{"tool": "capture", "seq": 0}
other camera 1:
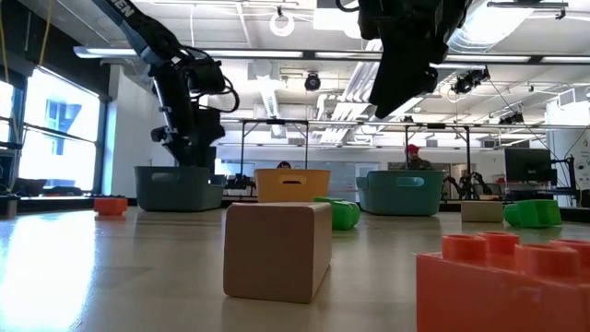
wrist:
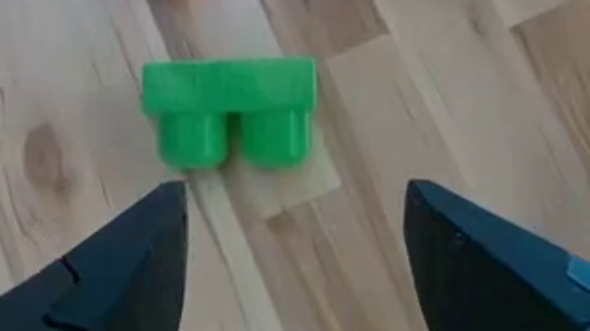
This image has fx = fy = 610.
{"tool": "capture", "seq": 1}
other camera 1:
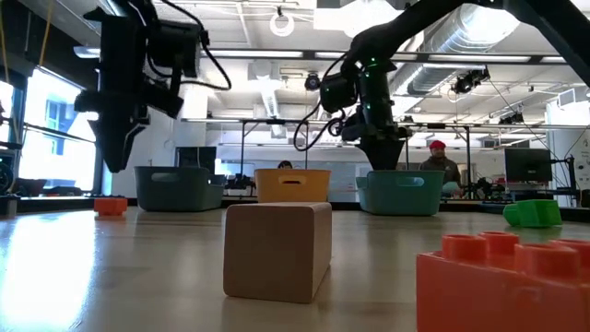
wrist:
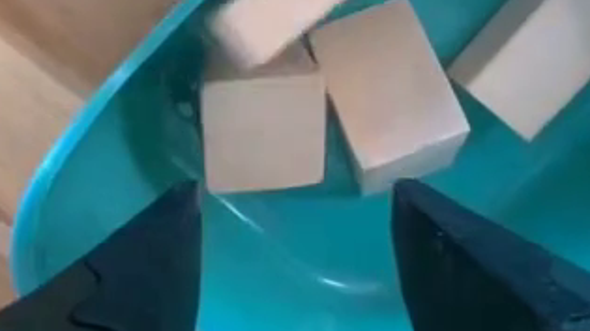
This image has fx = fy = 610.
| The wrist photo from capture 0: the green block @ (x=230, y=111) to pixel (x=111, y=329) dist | 6.2 inches |
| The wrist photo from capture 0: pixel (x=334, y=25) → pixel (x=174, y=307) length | 7.1 inches |
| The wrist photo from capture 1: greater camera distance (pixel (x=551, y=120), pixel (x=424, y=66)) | pixel (x=551, y=120) |
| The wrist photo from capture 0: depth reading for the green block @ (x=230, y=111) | 8.6 inches |
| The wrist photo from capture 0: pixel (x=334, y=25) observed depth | 10.0 inches |
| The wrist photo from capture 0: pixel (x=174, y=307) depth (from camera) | 3.7 inches |
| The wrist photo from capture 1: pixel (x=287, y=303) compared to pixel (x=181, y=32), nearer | pixel (x=181, y=32) |
